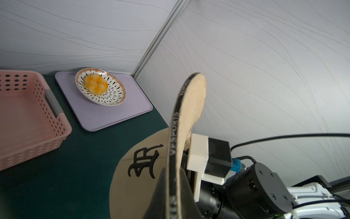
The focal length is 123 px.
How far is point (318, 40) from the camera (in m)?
0.45
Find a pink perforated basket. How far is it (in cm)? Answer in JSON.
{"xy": [28, 113], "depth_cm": 34.4}
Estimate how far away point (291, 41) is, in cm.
48.1
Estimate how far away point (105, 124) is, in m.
0.48
